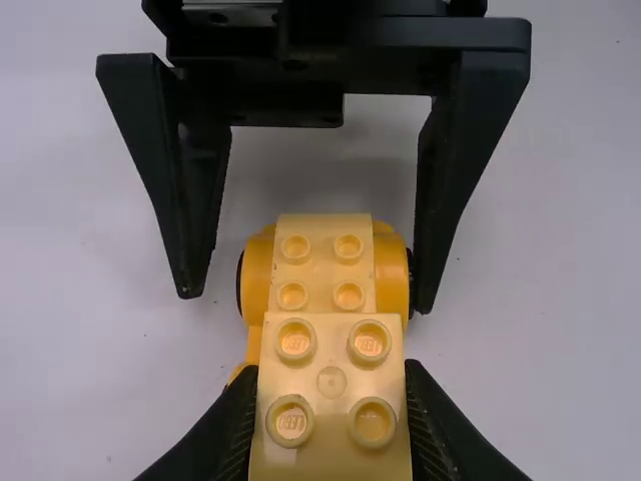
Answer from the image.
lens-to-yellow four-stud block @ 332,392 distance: 3.4 in
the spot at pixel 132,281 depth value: 6.5 in
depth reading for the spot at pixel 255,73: 5.3 in
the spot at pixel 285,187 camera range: 7.4 in
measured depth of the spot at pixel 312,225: 5.0 in
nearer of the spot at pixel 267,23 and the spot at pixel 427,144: the spot at pixel 267,23
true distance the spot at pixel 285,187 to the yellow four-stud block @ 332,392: 4.7 in
